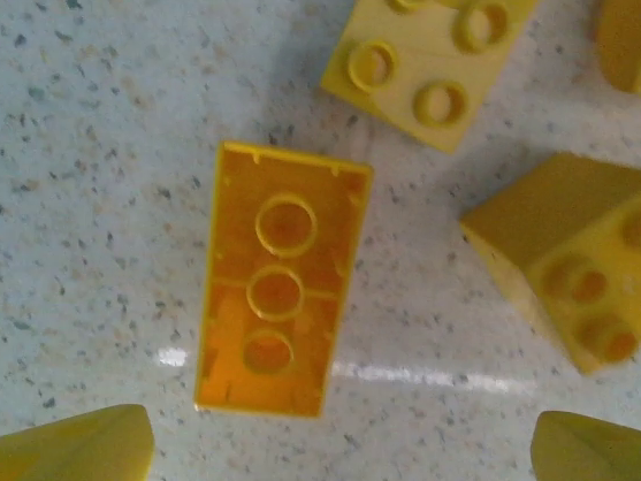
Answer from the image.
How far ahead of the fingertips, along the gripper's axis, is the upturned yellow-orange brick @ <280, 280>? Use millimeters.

Looks like 22mm.

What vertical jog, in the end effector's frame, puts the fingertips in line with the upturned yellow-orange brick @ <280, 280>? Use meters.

Move 0.024m up.

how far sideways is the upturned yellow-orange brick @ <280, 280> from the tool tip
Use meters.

About 0.014m to the left, I think.

